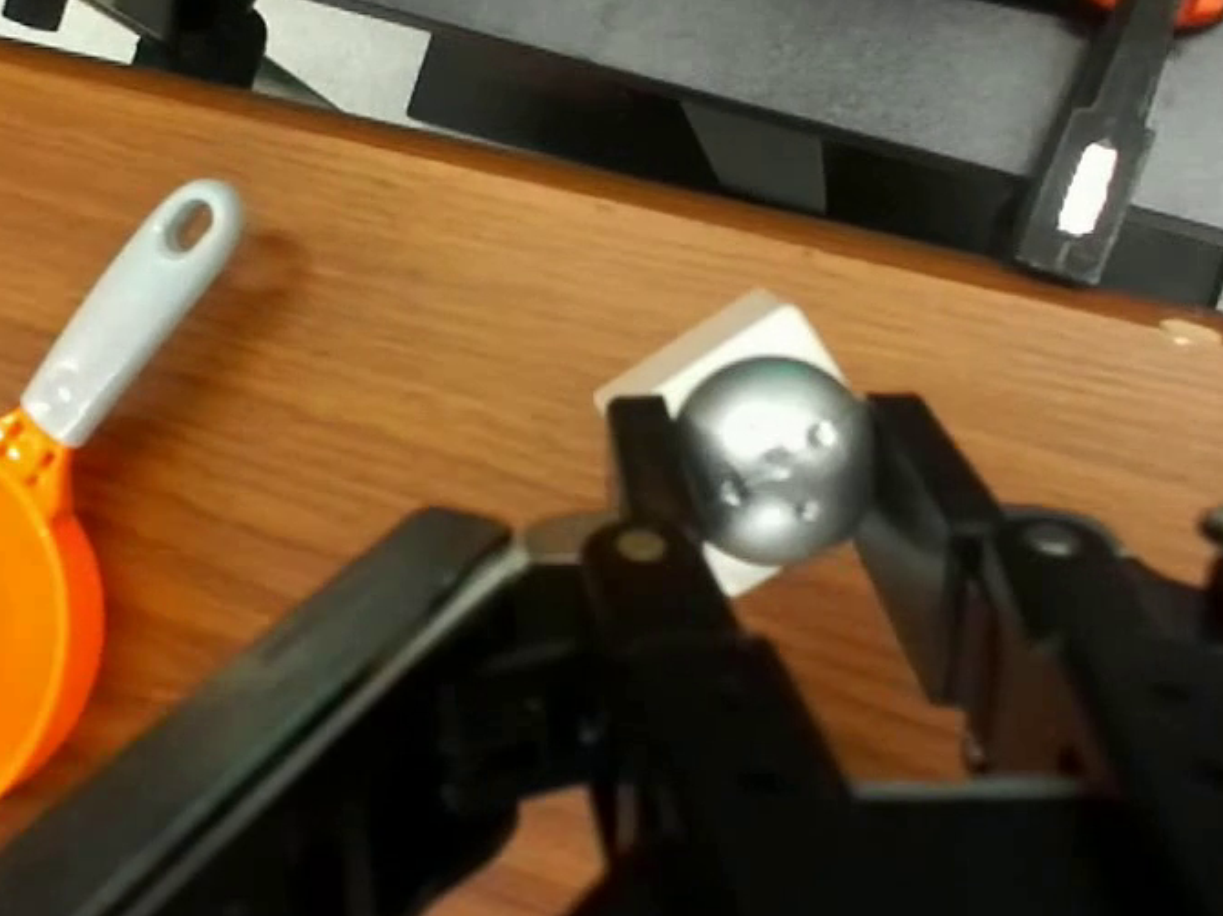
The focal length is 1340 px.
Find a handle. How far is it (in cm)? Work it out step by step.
Position in the image: (152, 285)
Edges: (40, 426), (229, 187)
Apparent size = √((229 − 40)² + (426 − 187)²) = 305 px
Actual size ≈ 6.5 cm
Depth = focal length × actual size / apparent size = 1340 × 6.5 / 305 = 28.6 cm
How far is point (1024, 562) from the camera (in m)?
0.125
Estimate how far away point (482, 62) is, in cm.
102.4
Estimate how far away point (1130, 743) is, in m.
0.092
